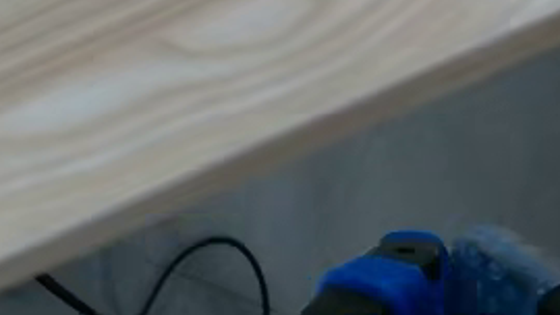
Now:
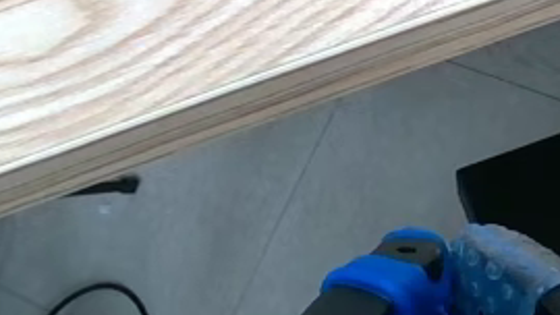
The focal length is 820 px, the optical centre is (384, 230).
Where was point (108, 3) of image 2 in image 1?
out of view
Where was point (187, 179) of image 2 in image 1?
hidden
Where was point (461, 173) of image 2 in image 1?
out of view
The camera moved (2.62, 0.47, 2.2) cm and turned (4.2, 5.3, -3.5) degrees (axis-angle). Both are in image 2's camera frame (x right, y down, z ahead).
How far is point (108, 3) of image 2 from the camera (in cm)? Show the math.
Same point in image 1: out of view, so can't triangulate
Depth by eye ~ 16.4 cm
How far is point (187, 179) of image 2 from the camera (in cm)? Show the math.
Same point in image 1: hidden, so can't triangulate
Depth by eye ~ 96.1 cm
